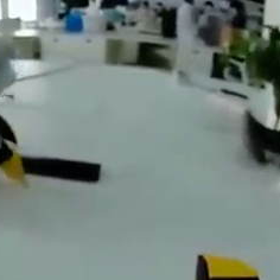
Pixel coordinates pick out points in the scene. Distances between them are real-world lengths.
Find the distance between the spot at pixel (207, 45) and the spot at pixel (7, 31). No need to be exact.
2.57 meters

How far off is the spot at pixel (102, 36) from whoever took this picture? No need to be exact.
2.74 meters

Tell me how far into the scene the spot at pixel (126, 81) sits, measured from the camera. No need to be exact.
0.90 meters

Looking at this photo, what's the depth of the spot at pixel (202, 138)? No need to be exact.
0.54 meters

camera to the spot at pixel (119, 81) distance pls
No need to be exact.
0.88 meters

